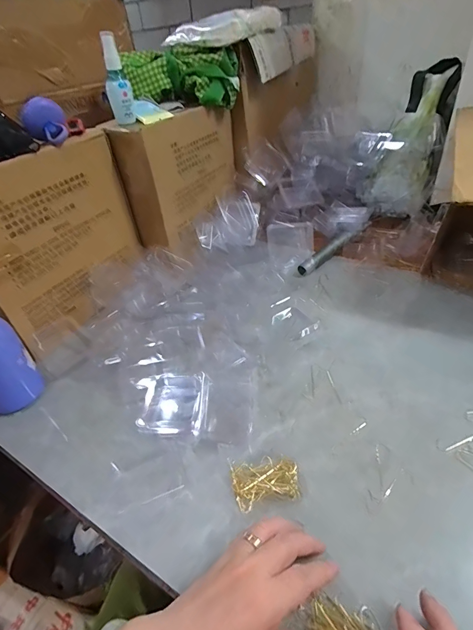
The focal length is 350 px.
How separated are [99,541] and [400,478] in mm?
541

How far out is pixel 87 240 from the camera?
591 mm

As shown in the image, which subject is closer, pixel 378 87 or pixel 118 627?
pixel 118 627

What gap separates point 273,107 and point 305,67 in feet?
0.54

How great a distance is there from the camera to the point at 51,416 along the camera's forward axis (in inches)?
18.66

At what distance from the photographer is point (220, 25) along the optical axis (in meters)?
0.62

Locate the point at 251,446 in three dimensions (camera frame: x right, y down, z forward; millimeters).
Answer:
(17, 152, 402)

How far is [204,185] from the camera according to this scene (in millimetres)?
729

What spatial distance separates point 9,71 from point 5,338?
0.52 m

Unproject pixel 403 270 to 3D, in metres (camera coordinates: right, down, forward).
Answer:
(0.315, -0.084, 0.660)

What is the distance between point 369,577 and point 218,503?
148mm

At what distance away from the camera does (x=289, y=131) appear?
841mm

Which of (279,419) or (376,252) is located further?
(376,252)

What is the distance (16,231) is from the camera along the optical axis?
489 millimetres

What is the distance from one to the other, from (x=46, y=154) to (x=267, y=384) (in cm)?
45.4

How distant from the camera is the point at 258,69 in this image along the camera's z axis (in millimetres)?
703

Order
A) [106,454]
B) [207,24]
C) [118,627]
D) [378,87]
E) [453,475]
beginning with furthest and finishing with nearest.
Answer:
[378,87], [207,24], [106,454], [453,475], [118,627]

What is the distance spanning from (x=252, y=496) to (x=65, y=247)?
459 millimetres

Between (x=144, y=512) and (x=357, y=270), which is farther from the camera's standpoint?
(x=357, y=270)

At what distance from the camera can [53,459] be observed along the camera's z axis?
0.42 metres

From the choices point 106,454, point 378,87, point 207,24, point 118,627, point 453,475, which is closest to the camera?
point 118,627

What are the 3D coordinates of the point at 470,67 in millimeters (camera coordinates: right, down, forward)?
(459, -487, 685)

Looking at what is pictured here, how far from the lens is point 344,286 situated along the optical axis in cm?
64.0
